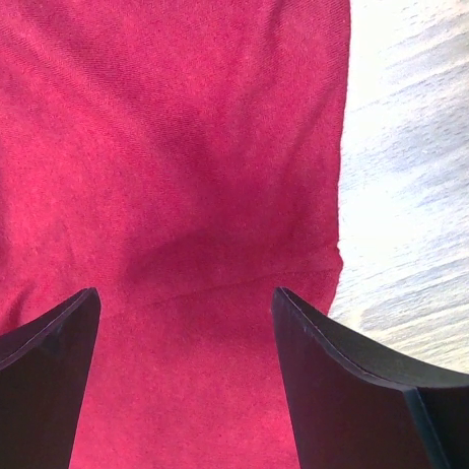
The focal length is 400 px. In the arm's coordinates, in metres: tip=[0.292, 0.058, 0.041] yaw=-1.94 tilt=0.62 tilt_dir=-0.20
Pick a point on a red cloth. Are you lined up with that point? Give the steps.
Red cloth: at (139, 151)
Going straight down, the gripper lands at: (193, 273)
Gap right in the picture ≈ -0.022 m
Gap up in the picture ≈ 0.053 m
Picture right, in the arm's axes = (cos(yaw), sin(yaw)) = (cos(-1.94), sin(-1.94)) = (-0.361, -0.933)
Picture up, in the arm's axes = (-sin(yaw), cos(yaw)) = (0.933, -0.361)
Move = gap right × picture right + gap up × picture up = -0.022 × (-0.361, -0.933) + 0.053 × (0.933, -0.361) = (0.057, 0.001) m
Goal = tip + move = (0.292, 0.058) + (0.057, 0.001) = (0.349, 0.059) m
Length of the move = √(0.057² + 0.001²) = 0.057 m
Lined up (within 0.02 m)? 0.057 ≥ 0.02, so no
